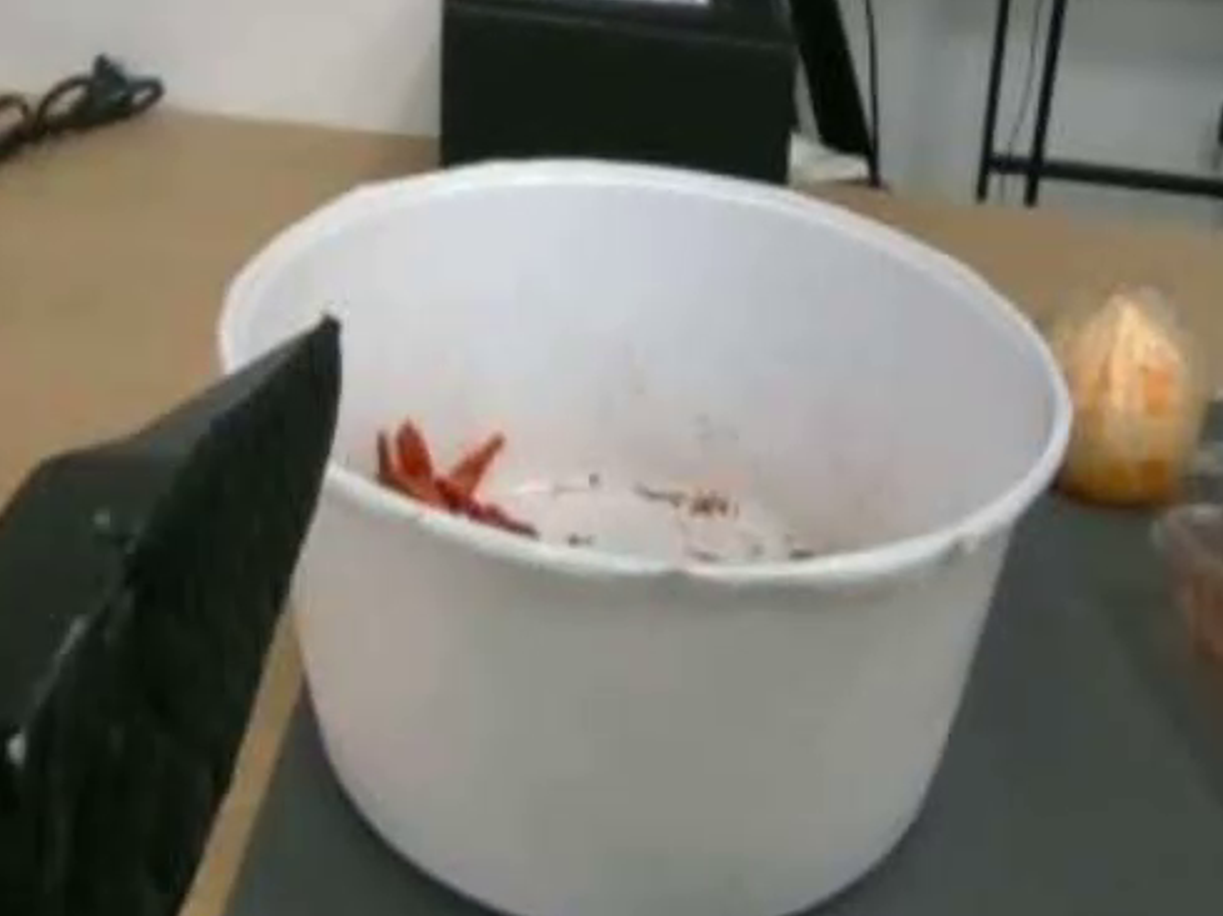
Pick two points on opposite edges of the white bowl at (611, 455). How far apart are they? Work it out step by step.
Actual size ≈ 21.9 cm
Edges: (442, 878), (722, 181)
Size in pixels = √((722 − 442)² + (878 − 181)²) = 751 px
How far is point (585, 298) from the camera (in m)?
0.440
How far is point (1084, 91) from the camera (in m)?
3.117
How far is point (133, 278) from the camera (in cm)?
58.3
